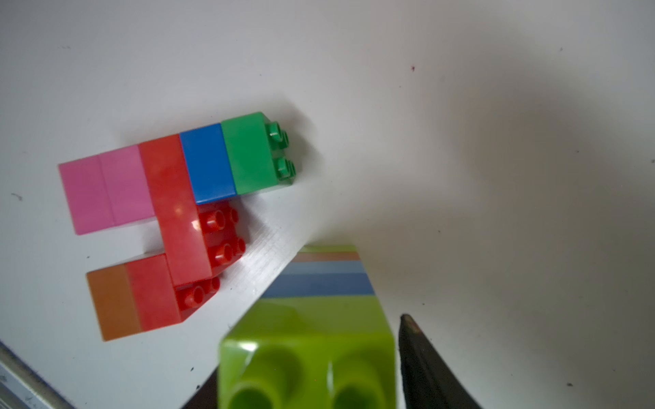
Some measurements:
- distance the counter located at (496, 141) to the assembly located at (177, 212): 174mm
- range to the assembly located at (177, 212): 107mm
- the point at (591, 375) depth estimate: 140mm
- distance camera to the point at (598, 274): 138mm
